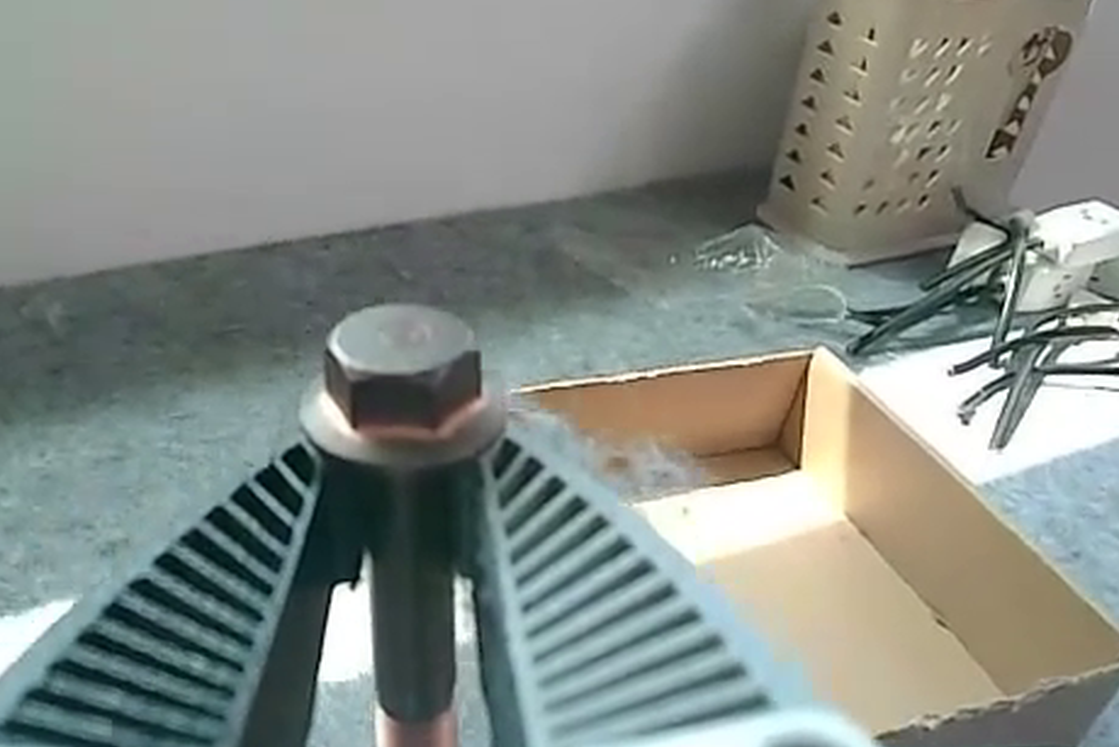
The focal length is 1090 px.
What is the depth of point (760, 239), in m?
0.597
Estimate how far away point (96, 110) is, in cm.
47.9
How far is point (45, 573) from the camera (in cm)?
35.6
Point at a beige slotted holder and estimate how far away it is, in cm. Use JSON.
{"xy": [928, 83], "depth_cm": 56.6}
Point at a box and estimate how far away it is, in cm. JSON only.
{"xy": [842, 534], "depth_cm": 41.5}
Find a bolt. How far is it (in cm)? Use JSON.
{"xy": [405, 363], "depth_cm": 11.9}
